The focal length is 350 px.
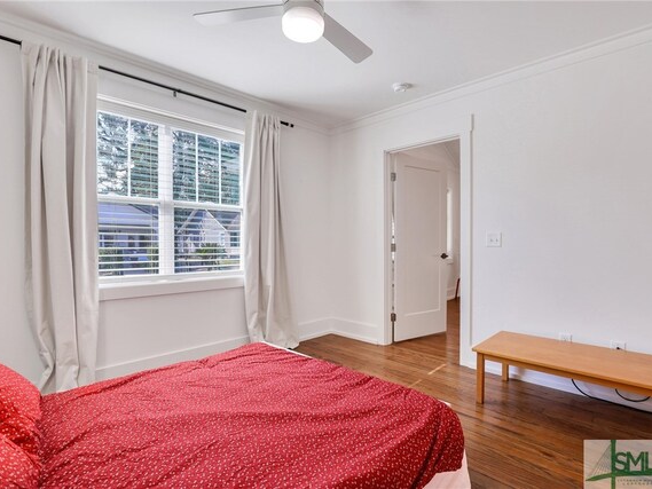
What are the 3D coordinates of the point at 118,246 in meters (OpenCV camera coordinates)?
(-1.67, 0.02, 2.90)

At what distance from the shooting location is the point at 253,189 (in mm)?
3585

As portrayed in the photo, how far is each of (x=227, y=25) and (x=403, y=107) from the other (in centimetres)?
198

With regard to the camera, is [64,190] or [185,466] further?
[64,190]

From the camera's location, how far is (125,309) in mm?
2873

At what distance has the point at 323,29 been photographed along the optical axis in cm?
180

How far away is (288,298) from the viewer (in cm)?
387

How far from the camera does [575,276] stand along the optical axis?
2.63 metres

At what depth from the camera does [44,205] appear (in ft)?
8.05

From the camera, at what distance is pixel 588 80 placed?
256 centimetres

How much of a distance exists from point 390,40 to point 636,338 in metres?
2.68

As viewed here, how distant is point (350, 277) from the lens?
4.30 meters

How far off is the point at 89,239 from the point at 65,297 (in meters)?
0.44

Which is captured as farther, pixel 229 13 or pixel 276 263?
pixel 276 263

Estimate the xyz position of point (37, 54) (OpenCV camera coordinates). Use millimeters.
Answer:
(-1929, -1273, 2411)

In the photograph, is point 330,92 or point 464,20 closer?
point 464,20

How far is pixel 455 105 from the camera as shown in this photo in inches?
129

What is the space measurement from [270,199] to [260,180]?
22 cm

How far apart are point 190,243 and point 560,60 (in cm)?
343

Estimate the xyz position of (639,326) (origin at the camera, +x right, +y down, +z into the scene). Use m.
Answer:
(2.15, 0.56, 2.37)

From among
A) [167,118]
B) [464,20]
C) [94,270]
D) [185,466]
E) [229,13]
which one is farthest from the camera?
[167,118]

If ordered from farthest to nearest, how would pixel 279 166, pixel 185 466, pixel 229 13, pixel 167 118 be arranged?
1. pixel 279 166
2. pixel 167 118
3. pixel 229 13
4. pixel 185 466

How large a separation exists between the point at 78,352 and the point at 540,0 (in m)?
3.78
